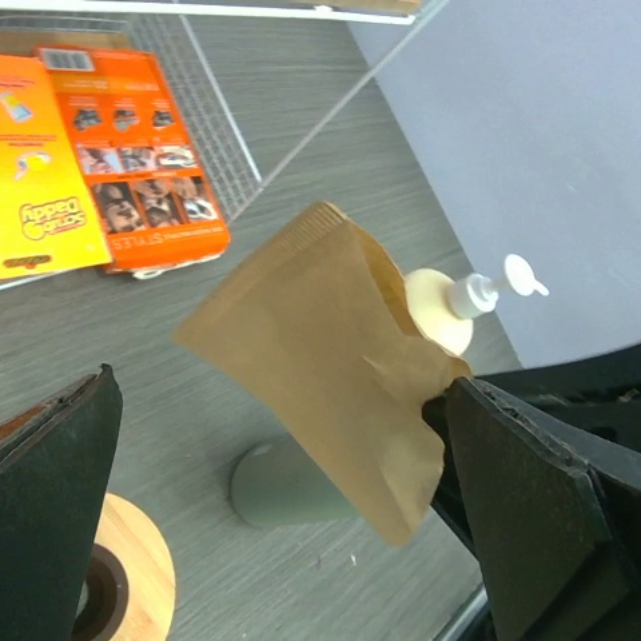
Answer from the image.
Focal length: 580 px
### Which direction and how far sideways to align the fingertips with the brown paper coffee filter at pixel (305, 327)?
right: 0.5 cm

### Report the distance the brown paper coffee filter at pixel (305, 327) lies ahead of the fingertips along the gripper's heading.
around 2.7 cm

